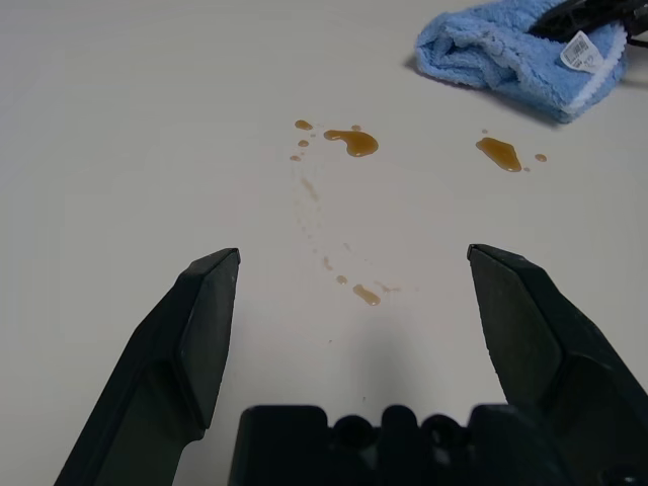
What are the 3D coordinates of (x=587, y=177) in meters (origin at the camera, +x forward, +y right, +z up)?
(0.274, 0.181, 0.046)

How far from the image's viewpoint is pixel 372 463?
0.056 meters

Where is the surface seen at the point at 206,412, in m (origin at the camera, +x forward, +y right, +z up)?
(0.088, -0.027, -0.037)

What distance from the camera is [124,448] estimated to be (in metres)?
0.066

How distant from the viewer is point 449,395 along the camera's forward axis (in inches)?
6.79

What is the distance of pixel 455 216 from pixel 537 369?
0.560 feet

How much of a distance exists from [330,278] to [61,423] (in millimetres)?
129

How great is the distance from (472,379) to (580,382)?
0.113 metres

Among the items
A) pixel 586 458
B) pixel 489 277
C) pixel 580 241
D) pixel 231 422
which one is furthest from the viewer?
pixel 580 241

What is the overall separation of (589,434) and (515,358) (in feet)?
0.071

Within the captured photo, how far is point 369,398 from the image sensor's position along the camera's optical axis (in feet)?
0.556

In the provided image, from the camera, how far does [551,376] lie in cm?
7.5

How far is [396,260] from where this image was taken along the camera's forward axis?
0.217m

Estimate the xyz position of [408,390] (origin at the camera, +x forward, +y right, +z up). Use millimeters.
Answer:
(173, 36, -63)

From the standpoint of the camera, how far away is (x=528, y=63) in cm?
30.3

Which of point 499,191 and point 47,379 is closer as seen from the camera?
point 47,379

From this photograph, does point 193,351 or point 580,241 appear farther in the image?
point 580,241

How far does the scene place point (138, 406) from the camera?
7.1cm

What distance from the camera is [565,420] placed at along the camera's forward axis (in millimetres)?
76

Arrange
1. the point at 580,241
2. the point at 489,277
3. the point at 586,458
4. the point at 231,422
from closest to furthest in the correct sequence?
the point at 586,458 < the point at 489,277 < the point at 231,422 < the point at 580,241

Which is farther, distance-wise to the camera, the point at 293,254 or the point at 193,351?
the point at 293,254

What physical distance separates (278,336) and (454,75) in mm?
274

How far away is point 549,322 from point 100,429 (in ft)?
0.275
